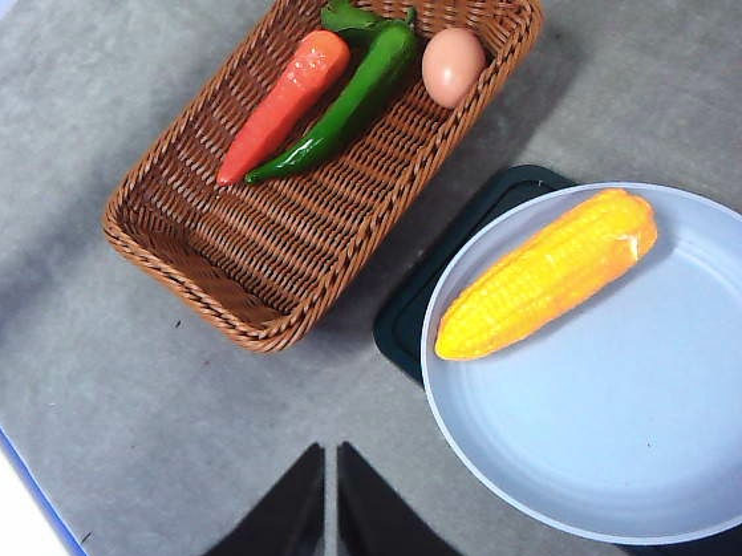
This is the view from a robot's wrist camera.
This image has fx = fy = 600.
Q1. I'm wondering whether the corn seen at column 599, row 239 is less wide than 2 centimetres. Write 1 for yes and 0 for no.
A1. 0

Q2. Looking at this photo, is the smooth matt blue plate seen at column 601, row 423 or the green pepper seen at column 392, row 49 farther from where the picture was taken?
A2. the green pepper

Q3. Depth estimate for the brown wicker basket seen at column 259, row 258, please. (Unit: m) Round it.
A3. about 0.43 metres

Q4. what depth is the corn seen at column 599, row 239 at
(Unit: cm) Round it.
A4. about 31 centimetres

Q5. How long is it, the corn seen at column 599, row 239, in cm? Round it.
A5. about 14 centimetres

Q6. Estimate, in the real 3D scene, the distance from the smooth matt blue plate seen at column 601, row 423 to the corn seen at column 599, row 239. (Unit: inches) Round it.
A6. about 4 inches

